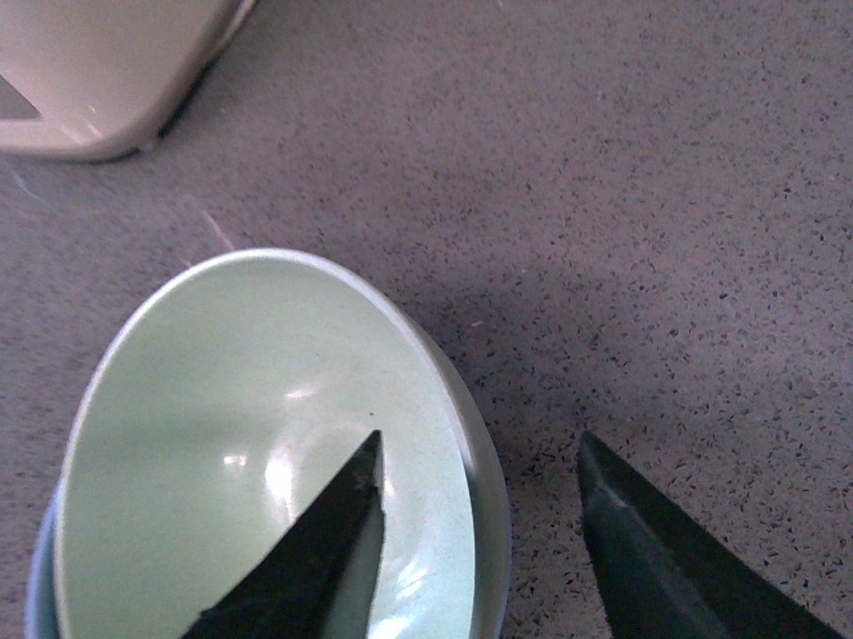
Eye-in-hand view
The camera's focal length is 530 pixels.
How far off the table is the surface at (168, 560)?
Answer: About 3.4cm
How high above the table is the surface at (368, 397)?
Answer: About 1.9cm
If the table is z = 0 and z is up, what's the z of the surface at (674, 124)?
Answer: About 0.0cm
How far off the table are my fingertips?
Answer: About 9.1cm
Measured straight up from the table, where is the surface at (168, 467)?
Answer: About 4.0cm
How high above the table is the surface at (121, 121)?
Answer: About 2.8cm
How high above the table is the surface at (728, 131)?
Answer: About 0.0cm
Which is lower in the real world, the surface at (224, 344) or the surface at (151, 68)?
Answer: The surface at (151, 68)
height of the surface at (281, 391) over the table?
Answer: About 2.6cm
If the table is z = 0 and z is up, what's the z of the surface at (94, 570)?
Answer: About 5.4cm
